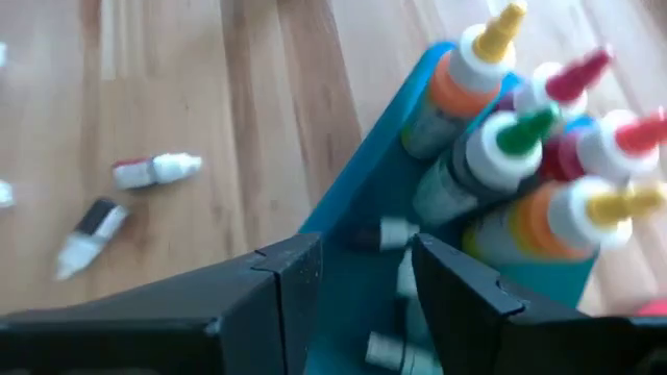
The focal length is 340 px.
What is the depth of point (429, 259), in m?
0.09
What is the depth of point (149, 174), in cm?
20.5
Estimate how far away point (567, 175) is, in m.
0.16
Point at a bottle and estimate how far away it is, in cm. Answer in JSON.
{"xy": [473, 68], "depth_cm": 15.1}
